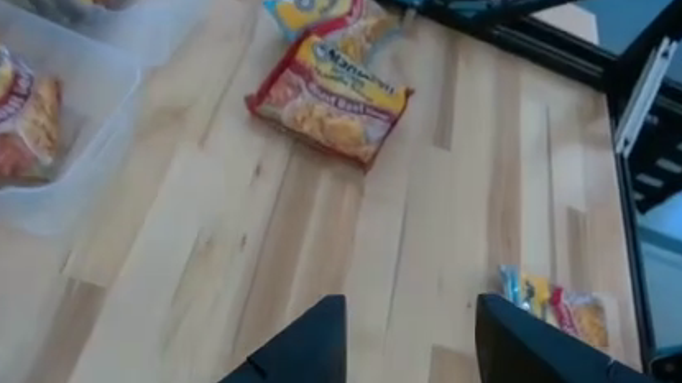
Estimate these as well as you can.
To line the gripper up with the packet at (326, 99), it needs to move 4.7cm to the left.
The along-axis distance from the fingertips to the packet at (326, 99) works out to 43.8cm.
